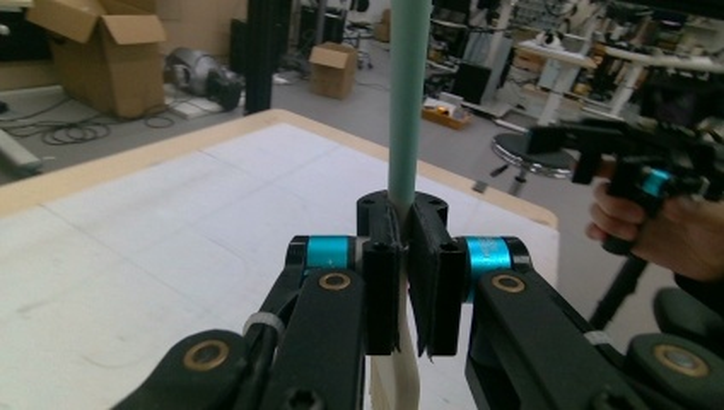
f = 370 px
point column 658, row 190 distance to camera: 24.7 cm
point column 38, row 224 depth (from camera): 35.5 cm
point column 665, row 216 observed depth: 28.5 cm
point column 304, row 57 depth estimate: 356.1 cm
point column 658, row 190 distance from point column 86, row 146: 211.4 cm
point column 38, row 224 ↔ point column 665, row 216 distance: 55.2 cm
